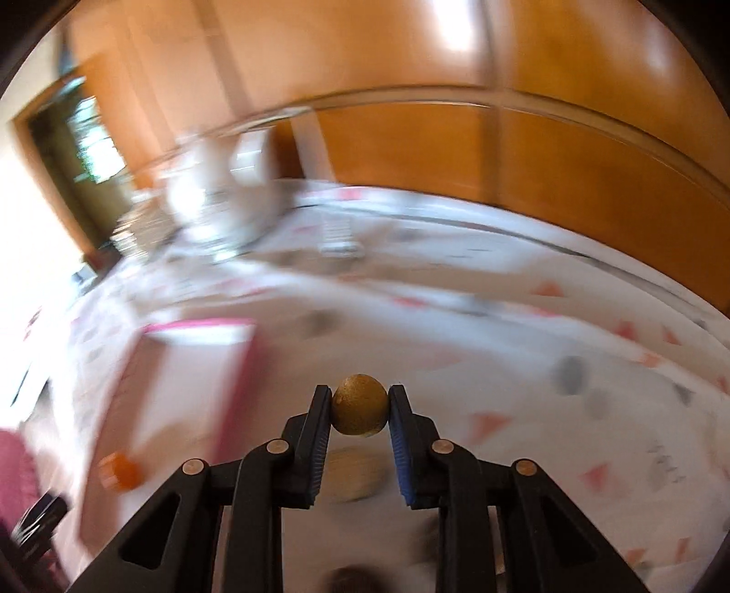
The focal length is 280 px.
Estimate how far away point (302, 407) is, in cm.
20.1
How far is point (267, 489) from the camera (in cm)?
5.7
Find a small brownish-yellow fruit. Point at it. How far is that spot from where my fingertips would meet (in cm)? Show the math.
Where the fingertips would meet: at (360, 394), depth: about 12.9 cm
Small brownish-yellow fruit: at (359, 405), depth: about 10.3 cm
Ahead = object depth - fingertip depth = 10.3 - 12.9 = -2.6 cm
Right of the fingertips: about -0.1 cm
Down from the fingertips: about -0.3 cm
Distance = sqrt(ahead^2 + right^2 + down^2) = sqrt((-2.6)^2 + (-0.1)^2 + (-0.3)^2) = 2.6 cm
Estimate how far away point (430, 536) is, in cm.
13.1
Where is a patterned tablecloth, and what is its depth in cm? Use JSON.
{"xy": [502, 319], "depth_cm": 19.7}
